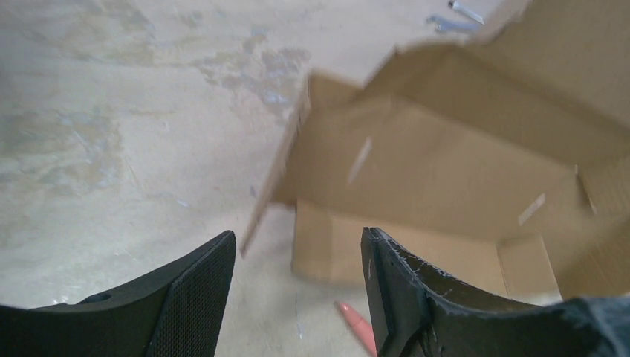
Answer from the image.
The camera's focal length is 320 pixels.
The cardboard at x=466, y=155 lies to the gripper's right.
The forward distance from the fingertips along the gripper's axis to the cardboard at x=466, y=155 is 8 centimetres.
